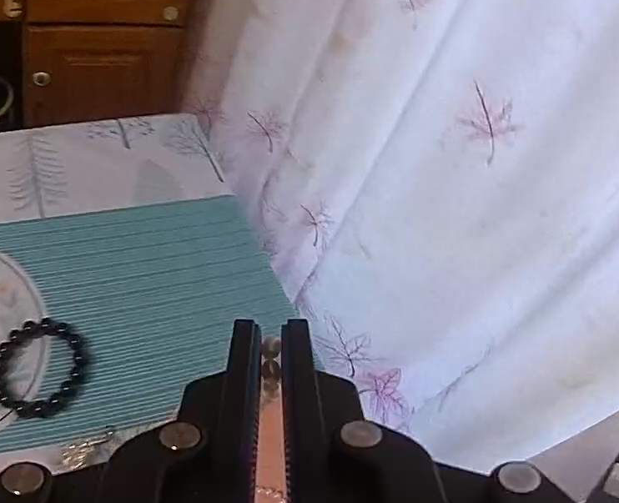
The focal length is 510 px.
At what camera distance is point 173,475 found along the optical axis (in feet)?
0.243

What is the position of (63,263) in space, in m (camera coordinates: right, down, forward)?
(-0.236, 0.015, 0.455)

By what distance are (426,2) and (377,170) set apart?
181 mm

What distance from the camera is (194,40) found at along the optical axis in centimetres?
98.9

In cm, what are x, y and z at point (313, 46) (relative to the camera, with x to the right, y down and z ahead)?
(0.7, -27.0, 63.8)

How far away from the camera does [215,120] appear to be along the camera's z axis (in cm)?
87.1

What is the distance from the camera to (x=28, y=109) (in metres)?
0.980

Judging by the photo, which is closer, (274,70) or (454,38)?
(454,38)

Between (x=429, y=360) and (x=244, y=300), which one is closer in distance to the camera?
(x=244, y=300)

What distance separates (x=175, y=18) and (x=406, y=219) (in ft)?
2.413

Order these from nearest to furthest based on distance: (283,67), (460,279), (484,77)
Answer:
(484,77) → (460,279) → (283,67)

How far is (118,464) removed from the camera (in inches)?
2.83

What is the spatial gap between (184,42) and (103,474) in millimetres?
1089

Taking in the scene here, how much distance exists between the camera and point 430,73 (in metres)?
0.429

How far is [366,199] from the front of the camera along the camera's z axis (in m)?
0.538

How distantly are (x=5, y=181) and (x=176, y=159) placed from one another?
8.07 inches

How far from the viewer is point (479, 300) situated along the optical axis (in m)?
0.494

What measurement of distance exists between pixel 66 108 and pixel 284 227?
0.628 m

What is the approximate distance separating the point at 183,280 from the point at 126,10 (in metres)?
0.683

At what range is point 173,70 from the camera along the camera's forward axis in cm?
105.8

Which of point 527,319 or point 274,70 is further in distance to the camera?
point 274,70

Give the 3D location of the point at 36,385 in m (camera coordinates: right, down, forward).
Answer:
(-0.226, 0.119, 0.378)

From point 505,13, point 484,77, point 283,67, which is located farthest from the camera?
point 283,67
